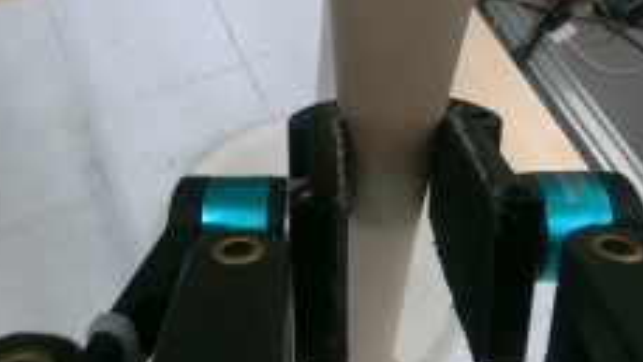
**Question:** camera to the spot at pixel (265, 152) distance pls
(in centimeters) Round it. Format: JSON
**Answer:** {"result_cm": 44}

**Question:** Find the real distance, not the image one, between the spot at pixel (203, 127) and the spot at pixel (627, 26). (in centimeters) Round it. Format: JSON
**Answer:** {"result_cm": 127}

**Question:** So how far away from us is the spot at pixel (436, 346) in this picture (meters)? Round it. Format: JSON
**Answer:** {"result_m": 0.39}

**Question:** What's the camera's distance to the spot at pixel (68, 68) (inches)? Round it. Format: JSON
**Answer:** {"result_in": 18}

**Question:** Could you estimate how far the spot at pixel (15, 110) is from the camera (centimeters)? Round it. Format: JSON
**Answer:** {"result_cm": 45}

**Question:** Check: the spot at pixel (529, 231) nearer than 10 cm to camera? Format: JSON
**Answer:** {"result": true}

